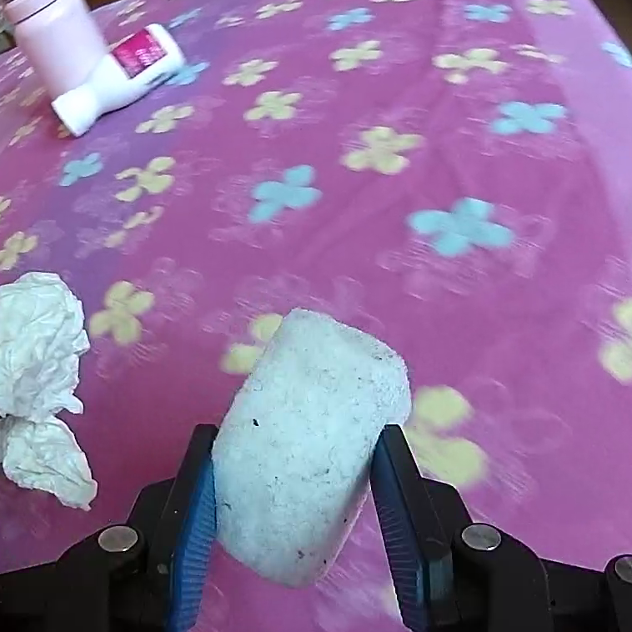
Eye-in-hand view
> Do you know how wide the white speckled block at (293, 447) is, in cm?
3.4 cm
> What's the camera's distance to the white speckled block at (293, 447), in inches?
4.0 in
